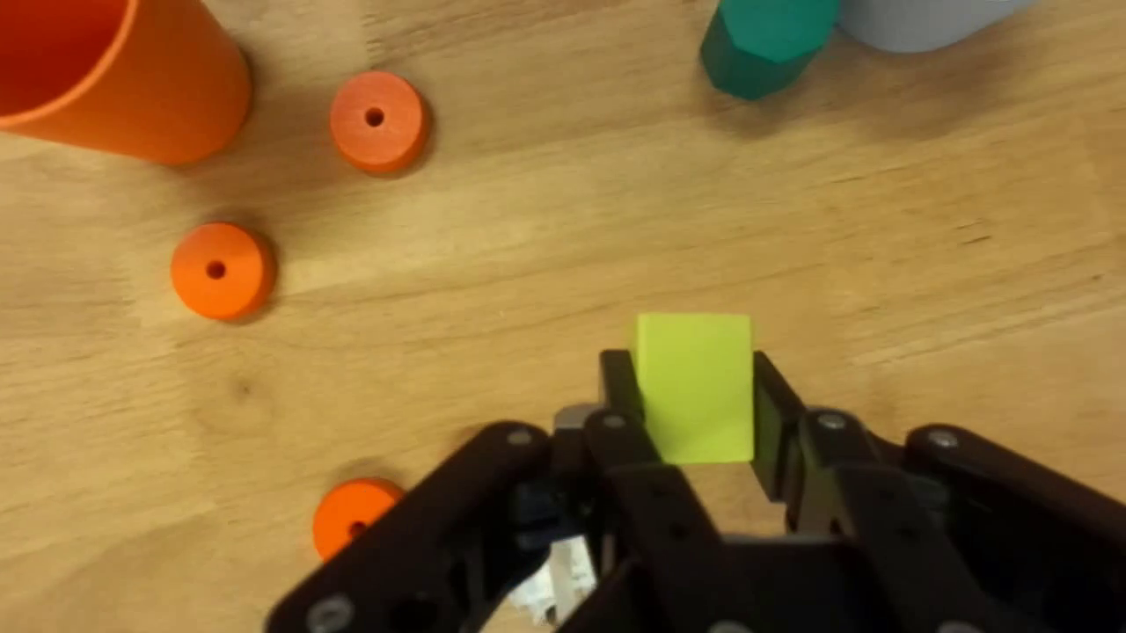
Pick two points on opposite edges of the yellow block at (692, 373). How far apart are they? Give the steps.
Actual span ≈ 3.5 cm
Edge pixels: (692, 313), (693, 463)
Span in pixels = sqrt((693 - 692)^2 + (463 - 313)^2) = 150 px
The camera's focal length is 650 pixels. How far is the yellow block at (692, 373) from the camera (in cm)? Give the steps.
Distance from the camera = focal length * actual span / span in pixels = 650 * 3.5 / 150 = 15.2 cm
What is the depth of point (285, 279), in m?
0.252
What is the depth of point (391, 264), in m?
0.252
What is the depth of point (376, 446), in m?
0.252
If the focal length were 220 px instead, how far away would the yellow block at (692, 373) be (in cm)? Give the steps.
Distance from the camera = focal length * actual span / span in pixels = 220 * 3.5 / 150 = 5.1 cm
